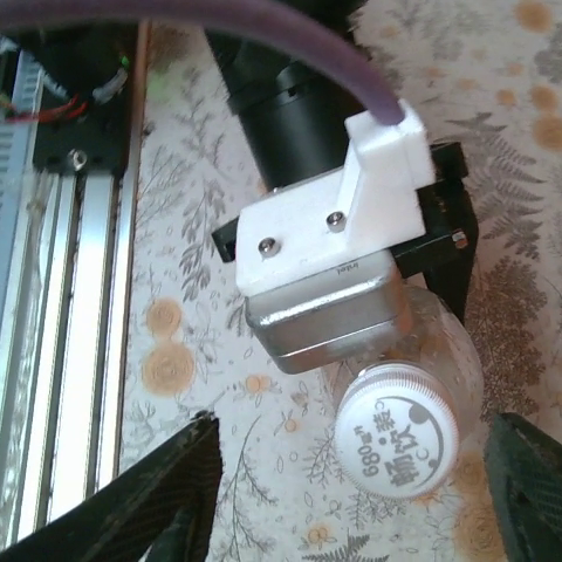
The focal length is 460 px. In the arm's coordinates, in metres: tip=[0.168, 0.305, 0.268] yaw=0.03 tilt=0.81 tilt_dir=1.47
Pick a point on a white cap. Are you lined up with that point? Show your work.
White cap: pixel (395, 430)
Where the gripper would land if lowered vertically: (349, 438)
Offset right in the image ≈ 0.011 m
Offset up in the image ≈ 0.002 m
Image right, in the arm's axes = (cos(yaw), sin(yaw)) = (cos(0.03), sin(0.03)) = (1.000, 0.030)
Image up, in the arm's axes = (-sin(yaw), cos(yaw)) = (-0.030, 1.000)
Move = offset right × image right + offset up × image up = 0.011 × (1.000, 0.030) + 0.002 × (-0.030, 1.000) = (0.011, 0.002) m
Target = tip + move = (0.168, 0.305) + (0.011, 0.002) = (0.179, 0.307) m
Length of the move = √(0.011² + 0.002²) = 0.011 m
Lined up (within 0.02 m)? 0.011 < 0.02, so yes
